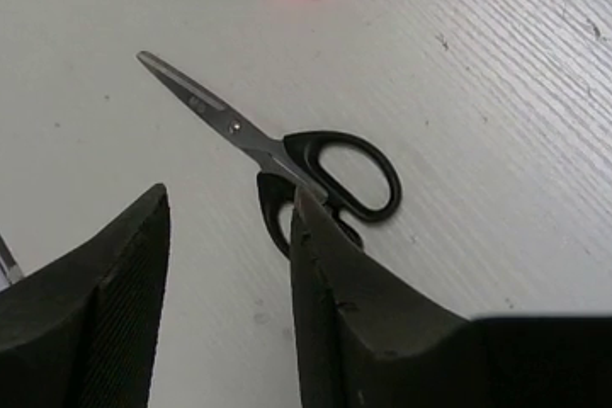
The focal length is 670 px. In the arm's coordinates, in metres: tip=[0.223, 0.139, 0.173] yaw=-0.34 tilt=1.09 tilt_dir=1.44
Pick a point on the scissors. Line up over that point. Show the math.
Scissors: pixel (288, 160)
Where the gripper would land: (373, 223)
Gap right in the picture ≈ -0.040 m
Gap up in the picture ≈ 0.029 m
Picture right, in the arm's axes = (cos(yaw), sin(yaw)) = (cos(-0.34), sin(-0.34)) = (0.943, -0.333)
Picture up, in the arm's axes = (-sin(yaw), cos(yaw)) = (0.333, 0.943)
Move = gap right · picture right + gap up · picture up = -0.040 · (0.943, -0.333) + 0.029 · (0.333, 0.943) = (-0.028, 0.041) m
Target = tip + move = (0.223, 0.139) + (-0.028, 0.041) = (0.195, 0.180) m
Distance to move = √((-0.028)² + 0.041²) = 0.050 m
Lined up before the move (within 0.02 m)? 0.050 ≥ 0.02, so no
